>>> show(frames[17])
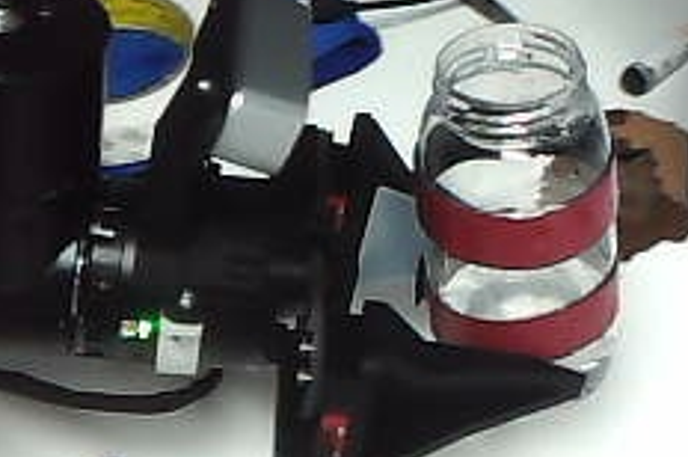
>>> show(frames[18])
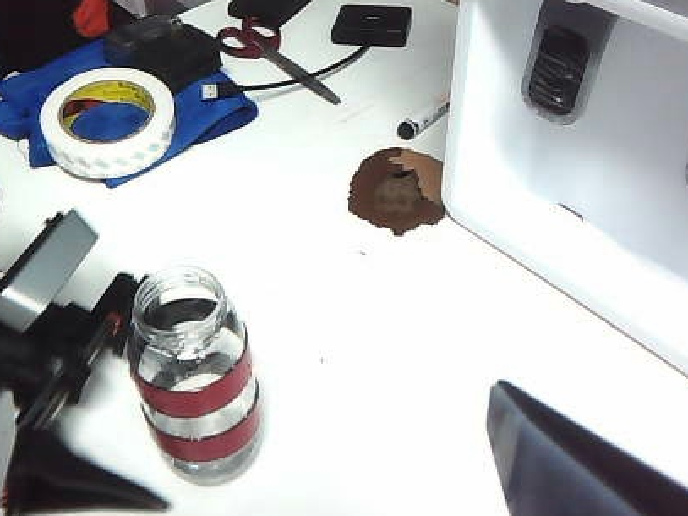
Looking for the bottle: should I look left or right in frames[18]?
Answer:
Left.
